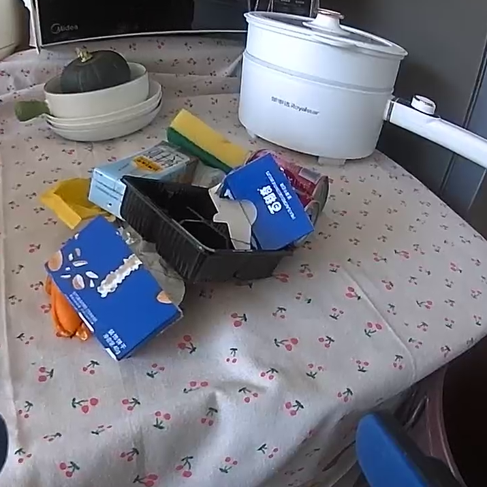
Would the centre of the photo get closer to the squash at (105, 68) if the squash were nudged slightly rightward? yes
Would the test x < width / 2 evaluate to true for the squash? yes
